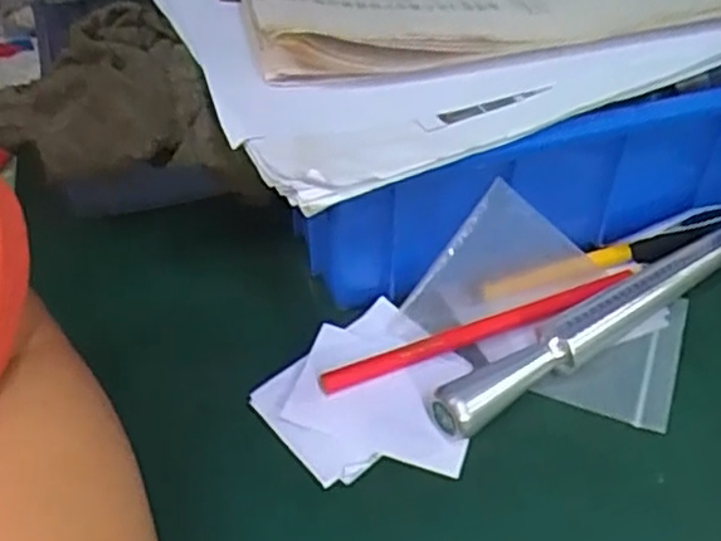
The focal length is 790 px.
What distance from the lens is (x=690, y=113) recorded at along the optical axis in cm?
34.1

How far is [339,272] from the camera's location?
35.7 cm

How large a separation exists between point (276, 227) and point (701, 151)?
8.15 inches

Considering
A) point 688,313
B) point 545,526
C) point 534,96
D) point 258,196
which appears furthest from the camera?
point 258,196

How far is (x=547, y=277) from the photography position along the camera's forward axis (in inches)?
14.33

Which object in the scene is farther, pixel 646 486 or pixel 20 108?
pixel 20 108

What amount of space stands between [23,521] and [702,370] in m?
0.267

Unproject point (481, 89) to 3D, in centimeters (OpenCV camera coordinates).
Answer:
(4.9, -7.4, 32.0)

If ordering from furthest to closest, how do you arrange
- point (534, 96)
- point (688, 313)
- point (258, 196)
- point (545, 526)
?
1. point (258, 196)
2. point (688, 313)
3. point (534, 96)
4. point (545, 526)

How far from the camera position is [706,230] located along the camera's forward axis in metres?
0.373

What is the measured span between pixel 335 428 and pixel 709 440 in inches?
5.91

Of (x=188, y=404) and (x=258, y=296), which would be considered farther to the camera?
(x=258, y=296)

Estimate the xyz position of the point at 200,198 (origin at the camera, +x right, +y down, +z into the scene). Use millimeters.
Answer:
(-82, -37, 411)

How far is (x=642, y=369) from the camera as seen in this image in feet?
1.099

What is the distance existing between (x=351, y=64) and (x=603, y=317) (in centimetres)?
15.2

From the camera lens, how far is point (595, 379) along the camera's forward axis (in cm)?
32.9

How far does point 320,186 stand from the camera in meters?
0.280

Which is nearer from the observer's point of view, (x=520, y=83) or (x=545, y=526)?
(x=545, y=526)

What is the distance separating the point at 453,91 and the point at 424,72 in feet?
0.054

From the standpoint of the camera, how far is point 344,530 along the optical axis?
290mm

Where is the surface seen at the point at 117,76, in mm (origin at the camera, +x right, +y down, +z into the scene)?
(-103, -83, 341)

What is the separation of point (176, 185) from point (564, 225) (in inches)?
7.30

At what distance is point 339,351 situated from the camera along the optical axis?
33.7cm
